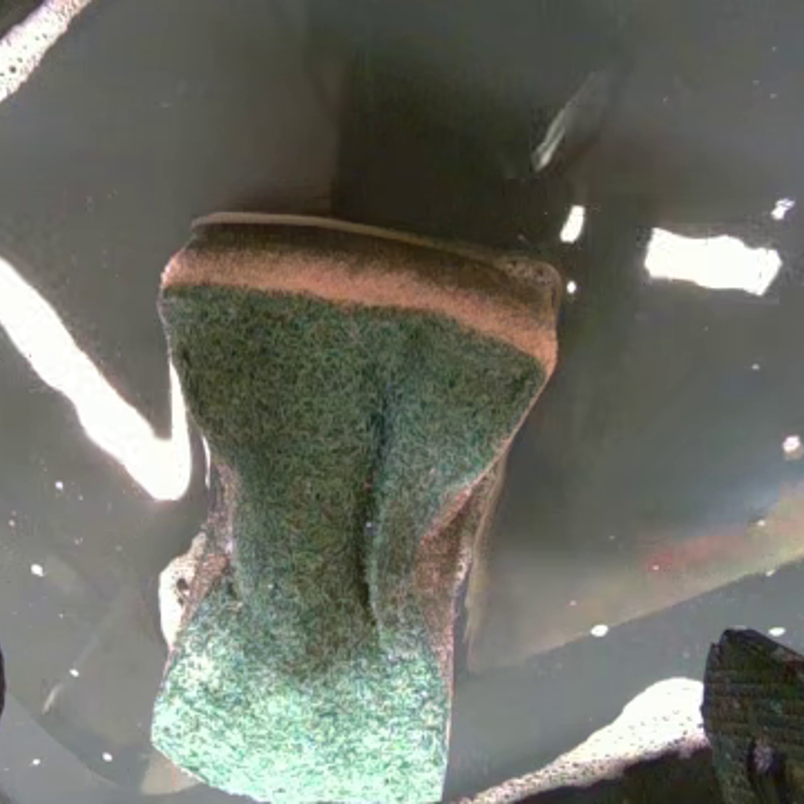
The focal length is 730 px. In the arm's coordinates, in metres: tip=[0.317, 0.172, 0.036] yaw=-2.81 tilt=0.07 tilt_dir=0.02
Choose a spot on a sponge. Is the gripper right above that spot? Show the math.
Sponge: at (351, 472)
Spot straight below the gripper: (351, 617)
Offset right in the image ~ 0.000 m
Offset up in the image ~ 0.022 m
Image right, in the arm's axes = (cos(yaw), sin(yaw)) = (cos(-2.81), sin(-2.81)) = (-0.946, -0.326)
Image up, in the arm's axes = (-sin(yaw), cos(yaw)) = (0.326, -0.946)
Move = offset right * image right + offset up * image up = 0.000 * (-0.946, -0.326) + 0.022 * (0.326, -0.946) = (0.007, -0.021) m
Target = tip + move = (0.317, 0.172) + (0.007, -0.021) = (0.324, 0.151) m
Distance to move = sqrt(0.007**2 + (-0.021)**2) = 0.022 m
Lined up (within 0.02 m)? 0.022 >= 0.02, so no
